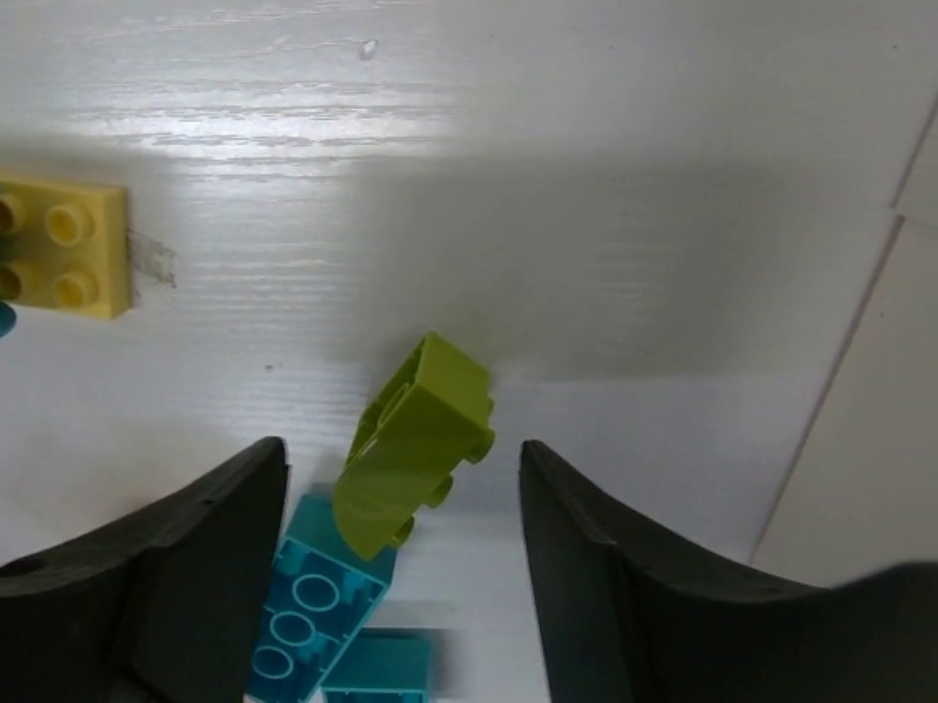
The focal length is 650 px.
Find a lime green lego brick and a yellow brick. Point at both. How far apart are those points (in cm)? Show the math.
Lime green lego brick: pixel (423, 425), depth ~ 13.9 cm
Yellow brick: pixel (58, 232), depth ~ 15.0 cm
Offset in the image plane ~ 9.6 cm
Depth offset = 15.0 - 13.9 = 1.1 cm
Total distance = sqrt(offset in the image plane**2 + depth offset**2) = sqrt(9.6**2 + 1.1**2) = 9.7 cm
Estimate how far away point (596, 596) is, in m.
0.08
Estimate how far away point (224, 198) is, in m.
0.15
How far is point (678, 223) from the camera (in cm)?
14.8
